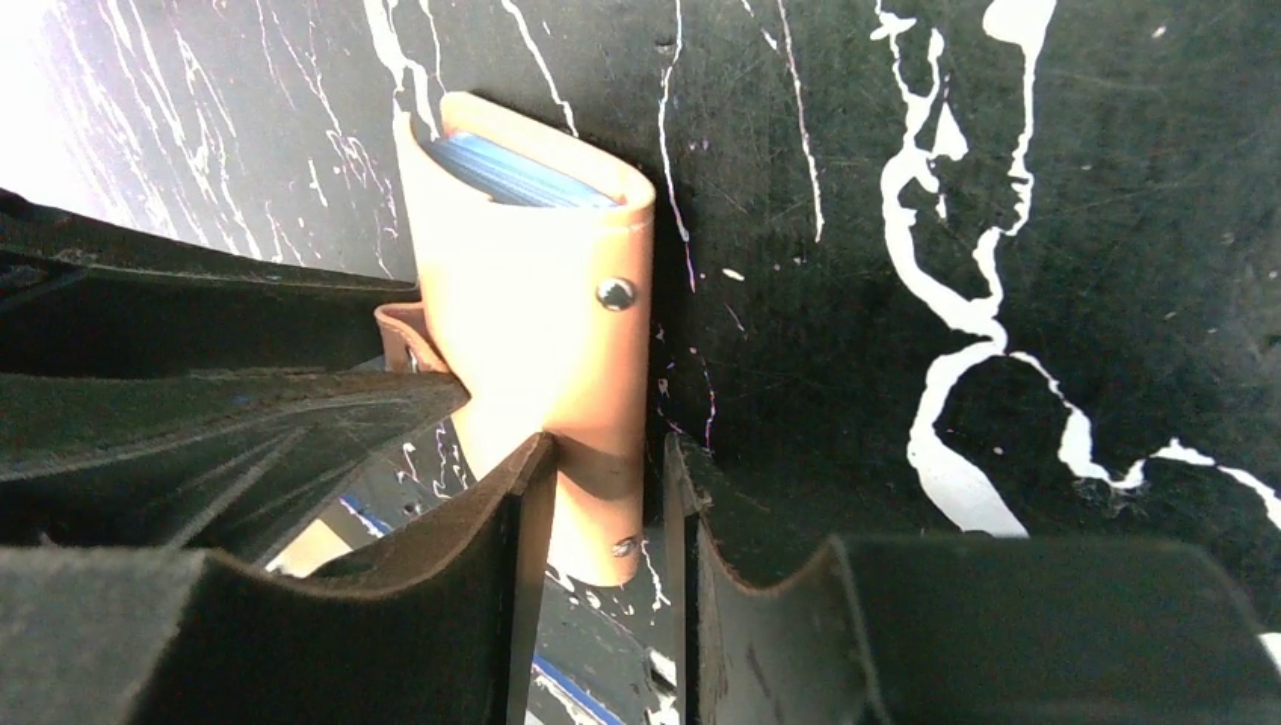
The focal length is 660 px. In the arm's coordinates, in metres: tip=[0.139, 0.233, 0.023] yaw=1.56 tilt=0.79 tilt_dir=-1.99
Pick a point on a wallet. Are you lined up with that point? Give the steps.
Wallet: at (526, 323)
Where the gripper would land if lowered vertically: (607, 446)
Error right in the image ~ -0.010 m
Error up in the image ~ 0.033 m
Image right, in the arm's axes = (cos(yaw), sin(yaw)) = (cos(1.56), sin(1.56)) = (0.011, 1.000)
Image up, in the arm's axes = (-sin(yaw), cos(yaw)) = (-1.000, 0.011)
Move = error right * image right + error up * image up = -0.010 * (0.011, 1.000) + 0.033 * (-1.000, 0.011) = (-0.033, -0.010) m
Goal = tip + move = (0.139, 0.233) + (-0.033, -0.010) = (0.106, 0.223) m
Length of the move = sqrt((-0.033)**2 + (-0.010)**2) = 0.034 m
Lined up (within 0.02 m)? 0.034 >= 0.02, so no
